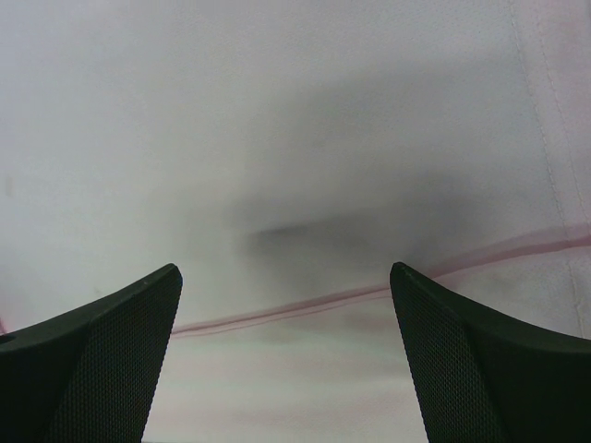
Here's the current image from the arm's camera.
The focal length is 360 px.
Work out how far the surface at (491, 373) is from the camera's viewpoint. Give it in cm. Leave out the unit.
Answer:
7.1
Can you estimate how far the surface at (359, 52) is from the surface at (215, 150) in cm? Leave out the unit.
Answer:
7.5
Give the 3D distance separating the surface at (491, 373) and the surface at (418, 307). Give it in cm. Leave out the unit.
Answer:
4.3
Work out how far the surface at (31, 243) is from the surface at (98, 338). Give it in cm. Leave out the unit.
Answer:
18.6
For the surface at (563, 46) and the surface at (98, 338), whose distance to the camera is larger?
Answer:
surface at (563, 46)
